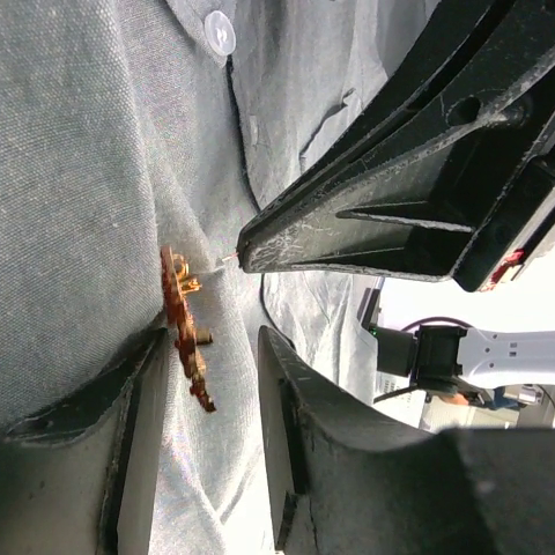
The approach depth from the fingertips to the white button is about 5.8 cm.
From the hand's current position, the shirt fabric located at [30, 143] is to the left.
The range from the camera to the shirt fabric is 7.8 cm.
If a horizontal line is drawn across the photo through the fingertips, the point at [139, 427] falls below it.
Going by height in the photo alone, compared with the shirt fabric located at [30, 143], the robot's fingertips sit lower.
